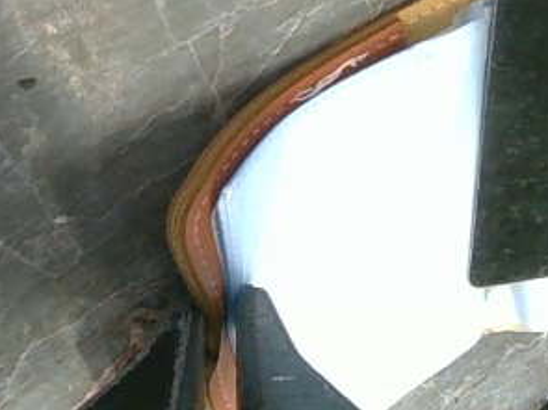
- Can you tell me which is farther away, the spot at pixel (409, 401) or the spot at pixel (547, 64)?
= spot at pixel (409, 401)
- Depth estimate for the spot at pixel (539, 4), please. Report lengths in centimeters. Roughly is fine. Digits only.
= 14
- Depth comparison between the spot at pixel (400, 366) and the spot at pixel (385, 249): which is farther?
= spot at pixel (400, 366)
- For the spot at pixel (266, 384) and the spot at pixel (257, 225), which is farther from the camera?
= spot at pixel (257, 225)
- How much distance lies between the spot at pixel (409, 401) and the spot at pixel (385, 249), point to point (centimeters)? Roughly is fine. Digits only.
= 7
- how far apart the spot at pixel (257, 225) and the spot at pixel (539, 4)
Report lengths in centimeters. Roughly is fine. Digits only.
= 6
